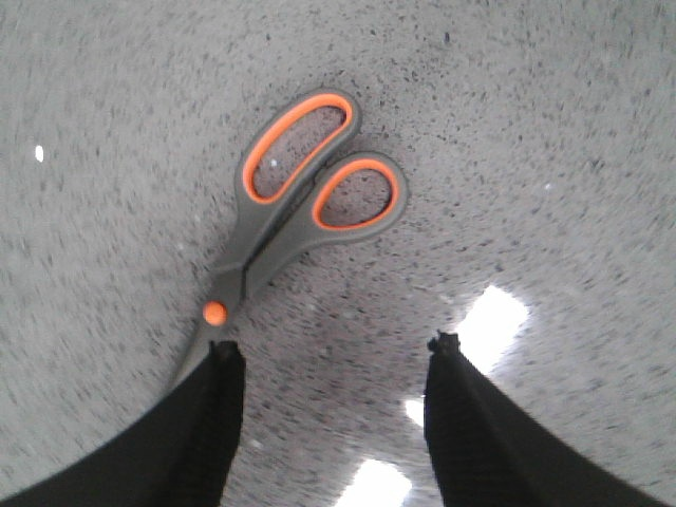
Does the scissors at (276, 231) sit on the left-hand side of the gripper in this picture?
yes
Give the along-axis distance from the fingertip plane to the scissors at (276, 231). (in m)
0.138 m
